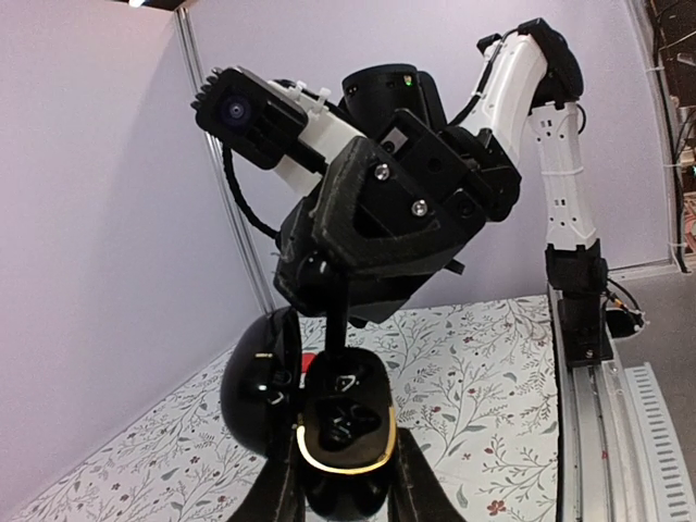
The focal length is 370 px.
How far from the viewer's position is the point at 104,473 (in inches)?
17.43

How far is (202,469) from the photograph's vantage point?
1.427 ft

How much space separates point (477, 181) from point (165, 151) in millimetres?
839

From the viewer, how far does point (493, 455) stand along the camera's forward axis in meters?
0.340

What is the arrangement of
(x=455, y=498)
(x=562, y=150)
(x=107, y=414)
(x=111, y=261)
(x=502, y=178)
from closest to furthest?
(x=502, y=178)
(x=455, y=498)
(x=562, y=150)
(x=107, y=414)
(x=111, y=261)

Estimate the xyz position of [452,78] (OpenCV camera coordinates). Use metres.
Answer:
(0.209, -0.343, 0.643)

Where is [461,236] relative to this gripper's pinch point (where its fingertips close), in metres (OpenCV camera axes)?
(0.049, -0.060, 0.058)

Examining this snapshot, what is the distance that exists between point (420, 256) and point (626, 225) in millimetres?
700

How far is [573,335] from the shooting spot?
468mm

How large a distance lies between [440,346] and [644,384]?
33.8 centimetres

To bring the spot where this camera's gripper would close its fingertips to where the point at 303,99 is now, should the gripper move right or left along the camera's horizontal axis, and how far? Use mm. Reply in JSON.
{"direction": "left", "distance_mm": 22}

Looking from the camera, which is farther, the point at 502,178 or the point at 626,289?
the point at 626,289

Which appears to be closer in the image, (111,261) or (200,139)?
(111,261)

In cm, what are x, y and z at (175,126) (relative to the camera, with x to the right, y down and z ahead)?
(-42.8, -32.7, 83.5)

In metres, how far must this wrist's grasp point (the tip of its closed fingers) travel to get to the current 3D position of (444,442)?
0.354

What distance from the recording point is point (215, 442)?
19.53 inches

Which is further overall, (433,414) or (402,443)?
(433,414)

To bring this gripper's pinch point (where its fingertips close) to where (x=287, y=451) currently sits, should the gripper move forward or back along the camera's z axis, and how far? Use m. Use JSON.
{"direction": "back", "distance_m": 0.025}

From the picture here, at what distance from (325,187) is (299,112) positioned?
0.058 m

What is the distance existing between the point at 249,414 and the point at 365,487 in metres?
0.029

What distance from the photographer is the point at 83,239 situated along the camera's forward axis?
60.2 cm

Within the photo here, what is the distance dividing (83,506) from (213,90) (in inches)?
23.39

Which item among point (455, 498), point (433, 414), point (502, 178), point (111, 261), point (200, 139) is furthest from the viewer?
point (200, 139)

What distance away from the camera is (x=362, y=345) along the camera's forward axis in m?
0.691

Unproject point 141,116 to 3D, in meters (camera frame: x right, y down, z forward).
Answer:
(-0.479, -0.329, 0.746)

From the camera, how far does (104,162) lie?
2.154 ft

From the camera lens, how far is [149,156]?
0.760m
